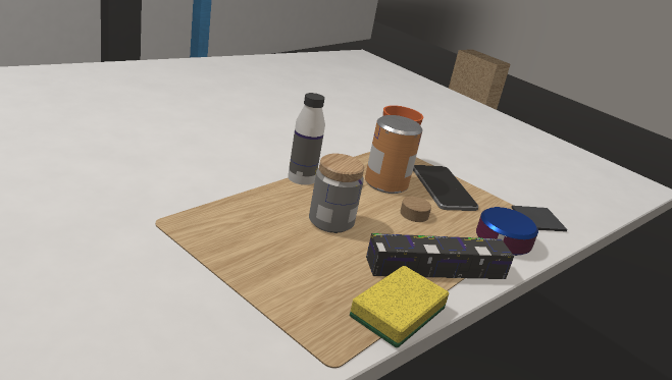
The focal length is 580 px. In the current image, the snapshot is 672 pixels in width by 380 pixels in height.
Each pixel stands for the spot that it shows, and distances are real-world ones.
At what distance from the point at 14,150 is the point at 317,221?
1.512ft

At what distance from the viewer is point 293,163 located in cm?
89.8

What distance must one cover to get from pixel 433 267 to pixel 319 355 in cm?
21.2

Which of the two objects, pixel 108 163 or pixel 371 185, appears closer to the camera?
pixel 108 163

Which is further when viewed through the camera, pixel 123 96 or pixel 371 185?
pixel 123 96

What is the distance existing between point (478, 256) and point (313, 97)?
333mm

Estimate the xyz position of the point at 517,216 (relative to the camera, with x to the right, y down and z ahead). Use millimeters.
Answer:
(271, 40, 857)

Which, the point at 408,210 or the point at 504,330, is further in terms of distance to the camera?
the point at 504,330

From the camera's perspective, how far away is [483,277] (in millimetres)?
758

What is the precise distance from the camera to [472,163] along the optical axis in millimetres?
1103

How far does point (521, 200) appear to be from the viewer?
0.996 meters

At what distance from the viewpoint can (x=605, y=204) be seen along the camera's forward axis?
40.93 inches

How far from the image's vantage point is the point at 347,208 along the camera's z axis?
77.7 cm

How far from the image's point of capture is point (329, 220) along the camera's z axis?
78.2 centimetres

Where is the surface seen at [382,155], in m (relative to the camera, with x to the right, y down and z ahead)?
(0.074, -0.054, 0.901)

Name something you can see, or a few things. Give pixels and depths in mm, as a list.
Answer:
- box (440, 256): 727 mm
- can (393, 154): 894 mm
- cylinder (415, 209): 855 mm
- jar (337, 193): 762 mm

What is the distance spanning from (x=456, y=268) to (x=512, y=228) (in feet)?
0.437

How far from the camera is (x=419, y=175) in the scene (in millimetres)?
992
